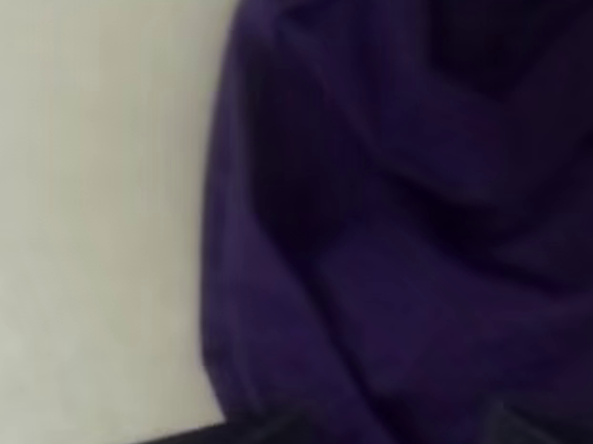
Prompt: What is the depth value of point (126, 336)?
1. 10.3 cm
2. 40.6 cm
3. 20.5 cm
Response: 3

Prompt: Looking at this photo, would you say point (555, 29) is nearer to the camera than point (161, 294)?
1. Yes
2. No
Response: 2

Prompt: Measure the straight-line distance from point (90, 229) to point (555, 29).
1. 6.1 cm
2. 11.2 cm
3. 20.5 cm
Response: 3

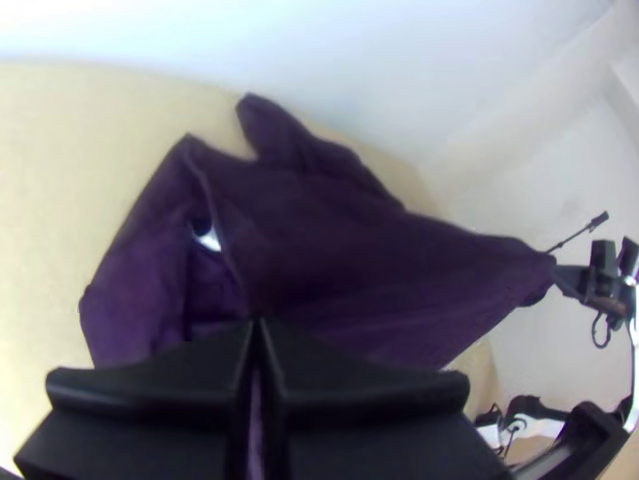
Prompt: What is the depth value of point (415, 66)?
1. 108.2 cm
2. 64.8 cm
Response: 2

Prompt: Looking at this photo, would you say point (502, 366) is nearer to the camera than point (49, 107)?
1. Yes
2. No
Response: 2

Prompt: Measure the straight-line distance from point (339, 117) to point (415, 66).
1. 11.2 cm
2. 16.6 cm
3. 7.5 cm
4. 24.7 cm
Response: 4

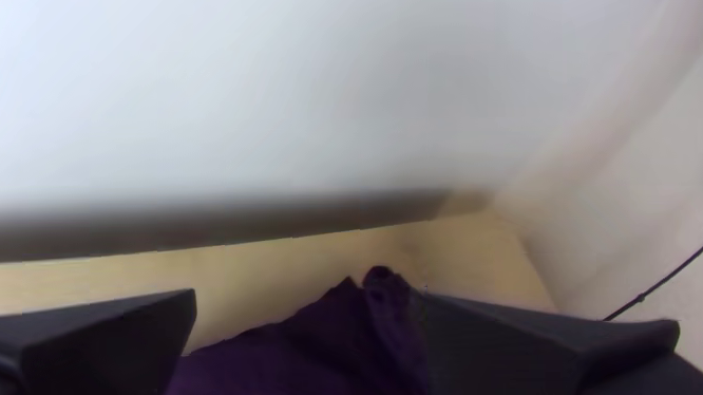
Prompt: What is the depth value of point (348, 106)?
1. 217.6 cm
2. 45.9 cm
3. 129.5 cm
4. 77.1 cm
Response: 2

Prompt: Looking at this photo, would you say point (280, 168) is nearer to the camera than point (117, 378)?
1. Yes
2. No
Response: 2

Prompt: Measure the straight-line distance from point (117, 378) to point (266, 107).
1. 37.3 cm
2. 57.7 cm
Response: 1

